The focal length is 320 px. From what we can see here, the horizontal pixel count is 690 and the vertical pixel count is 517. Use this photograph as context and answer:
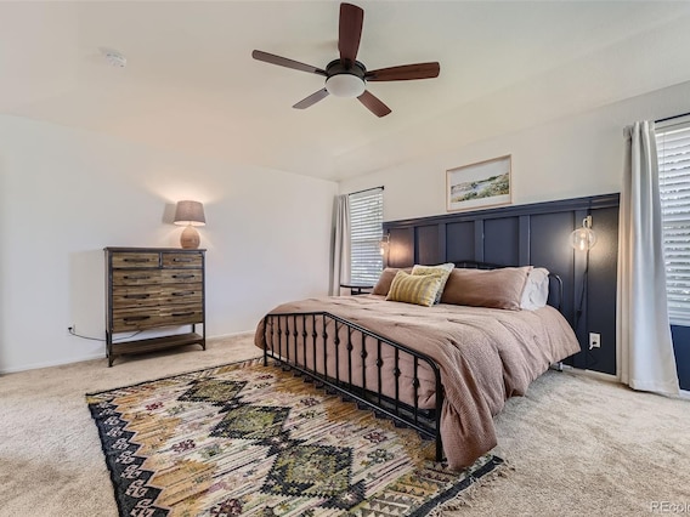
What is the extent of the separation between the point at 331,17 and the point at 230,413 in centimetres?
289

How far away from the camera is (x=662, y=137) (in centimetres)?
270

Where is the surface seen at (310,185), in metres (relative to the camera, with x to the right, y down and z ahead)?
(-0.60, -1.26, 5.52)

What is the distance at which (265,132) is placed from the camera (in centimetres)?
417

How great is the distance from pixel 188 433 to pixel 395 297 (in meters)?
2.15

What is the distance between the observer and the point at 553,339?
8.90 feet

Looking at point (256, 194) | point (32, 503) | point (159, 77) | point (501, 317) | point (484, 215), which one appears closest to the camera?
point (32, 503)

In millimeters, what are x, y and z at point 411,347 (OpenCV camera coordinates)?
(378, 511, 1849)

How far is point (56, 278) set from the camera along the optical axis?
134 inches

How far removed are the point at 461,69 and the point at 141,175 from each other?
3.75m

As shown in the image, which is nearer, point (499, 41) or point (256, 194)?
point (499, 41)

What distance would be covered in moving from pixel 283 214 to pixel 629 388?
15.0 feet

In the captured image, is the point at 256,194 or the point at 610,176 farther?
the point at 256,194

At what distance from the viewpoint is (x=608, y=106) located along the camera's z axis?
2.94 m

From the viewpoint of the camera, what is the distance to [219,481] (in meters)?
1.57

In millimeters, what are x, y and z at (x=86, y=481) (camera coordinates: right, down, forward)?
(-1277, 1102, 1570)

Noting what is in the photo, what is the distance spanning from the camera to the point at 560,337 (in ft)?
9.28

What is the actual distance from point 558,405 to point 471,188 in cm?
245

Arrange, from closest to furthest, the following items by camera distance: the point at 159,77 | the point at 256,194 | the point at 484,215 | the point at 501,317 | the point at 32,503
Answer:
the point at 32,503, the point at 501,317, the point at 159,77, the point at 484,215, the point at 256,194

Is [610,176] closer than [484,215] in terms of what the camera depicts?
Yes

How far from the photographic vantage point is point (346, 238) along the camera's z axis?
5575 mm

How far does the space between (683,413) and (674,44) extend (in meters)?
2.64

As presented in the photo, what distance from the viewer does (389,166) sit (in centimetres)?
486
